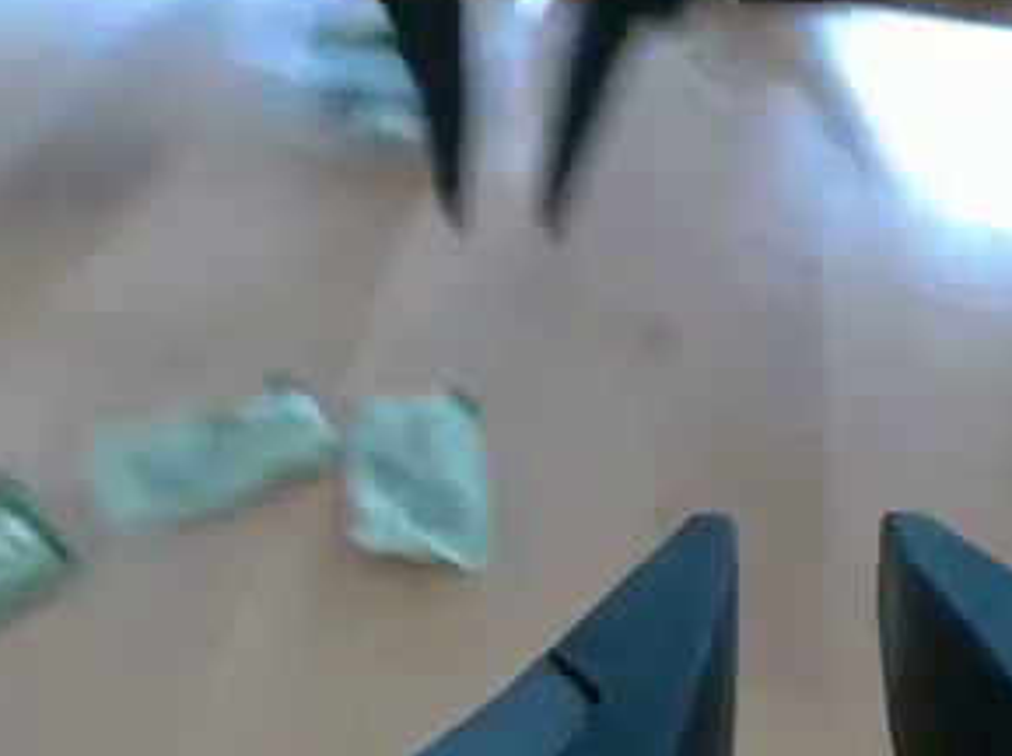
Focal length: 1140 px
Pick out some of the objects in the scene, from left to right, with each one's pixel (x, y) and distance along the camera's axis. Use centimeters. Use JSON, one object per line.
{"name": "green rectangular packet", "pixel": [201, 460], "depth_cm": 29.8}
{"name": "green rectangular packet", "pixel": [418, 470], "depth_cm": 30.4}

